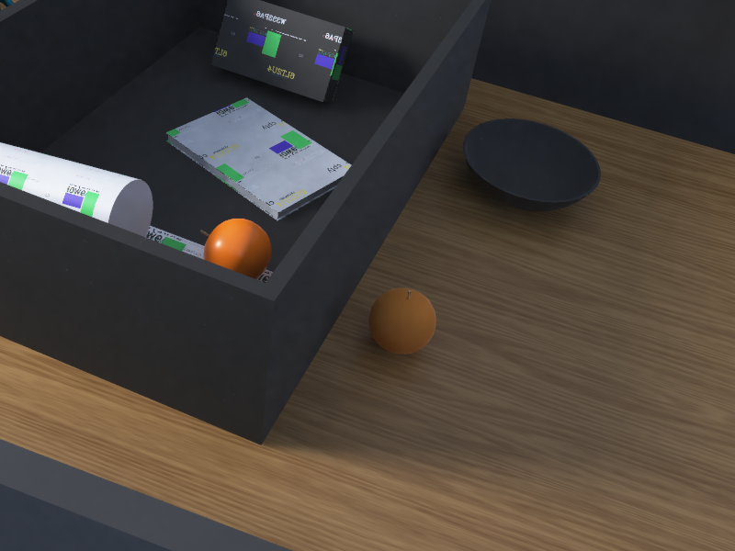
**Question:** Work out which of the box seen at <282, 48> and the surface at <522, 501> is closer to the camera.
**Answer:** surface at <522, 501>

**Question:** Estimate depth: the bowl seen at <530, 164>. Give it in meters. Just the number.
**Answer:** 1.042

**Question:** What's the z-distance of the book seen at <260, 157> from the camera (meters)? Just the number.
**Answer:** 0.961

**Question:** What's the camera depth reading for the surface at <236, 135> (meters)? Just the number.
**Answer:** 0.986

